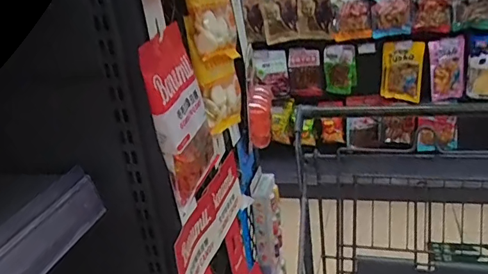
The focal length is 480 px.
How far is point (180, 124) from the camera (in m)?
0.54
